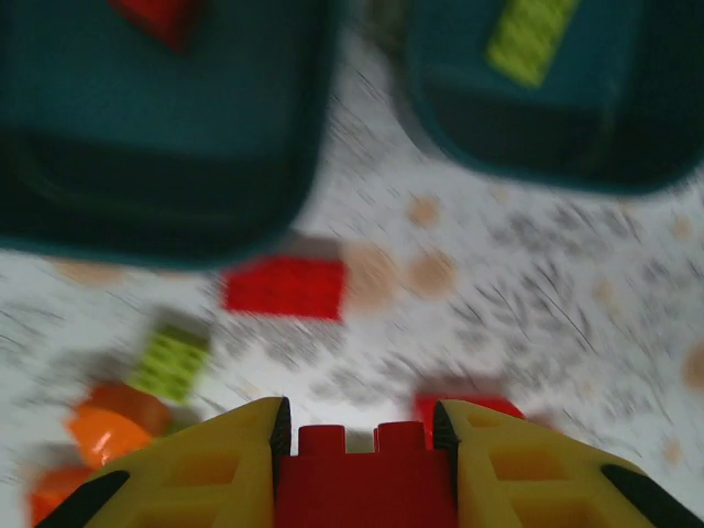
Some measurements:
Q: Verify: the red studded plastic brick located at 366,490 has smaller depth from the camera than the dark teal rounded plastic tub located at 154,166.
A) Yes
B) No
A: A
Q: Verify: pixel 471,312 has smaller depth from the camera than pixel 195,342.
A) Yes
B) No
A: B
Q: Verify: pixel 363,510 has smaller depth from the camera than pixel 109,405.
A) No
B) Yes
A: B
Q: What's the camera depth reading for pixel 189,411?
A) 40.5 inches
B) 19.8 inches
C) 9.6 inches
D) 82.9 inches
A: C
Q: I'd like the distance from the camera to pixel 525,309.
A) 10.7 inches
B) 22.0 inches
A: A
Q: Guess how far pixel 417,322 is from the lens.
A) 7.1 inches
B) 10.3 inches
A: B
